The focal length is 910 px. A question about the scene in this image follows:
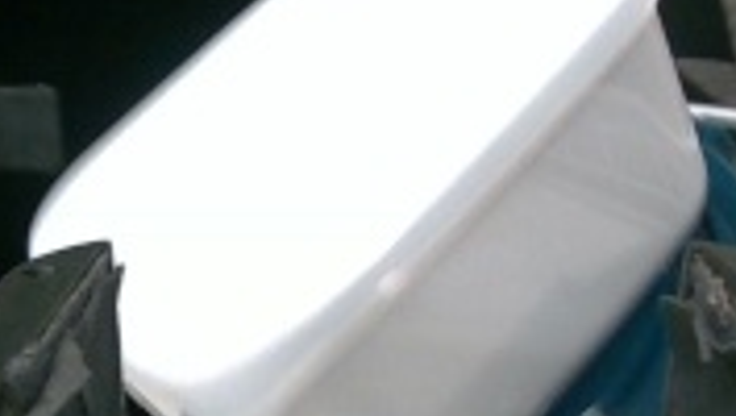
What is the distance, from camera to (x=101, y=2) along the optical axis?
4.015ft

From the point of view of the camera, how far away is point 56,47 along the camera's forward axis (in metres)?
1.199

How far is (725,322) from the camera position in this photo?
93 mm

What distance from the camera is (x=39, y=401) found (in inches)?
3.00

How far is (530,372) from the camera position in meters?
0.188

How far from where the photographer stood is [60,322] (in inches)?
3.27
